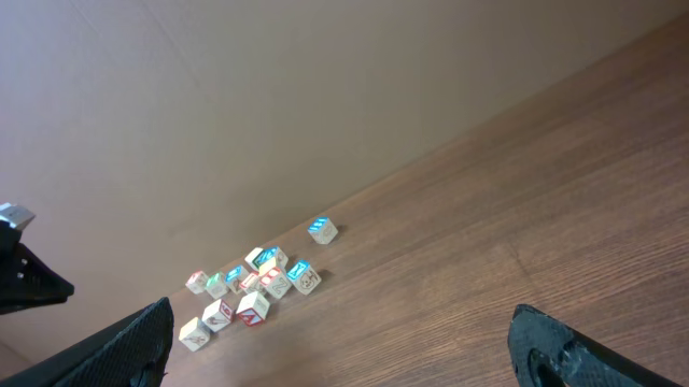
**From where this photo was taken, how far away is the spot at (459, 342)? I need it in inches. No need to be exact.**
11 in

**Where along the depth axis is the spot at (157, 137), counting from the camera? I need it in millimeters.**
608 mm

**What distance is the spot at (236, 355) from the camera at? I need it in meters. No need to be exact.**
0.45 m

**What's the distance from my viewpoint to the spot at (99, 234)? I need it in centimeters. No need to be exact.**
70 cm

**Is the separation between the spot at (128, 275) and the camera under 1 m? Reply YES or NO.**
YES

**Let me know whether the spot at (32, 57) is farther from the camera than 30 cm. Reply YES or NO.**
YES

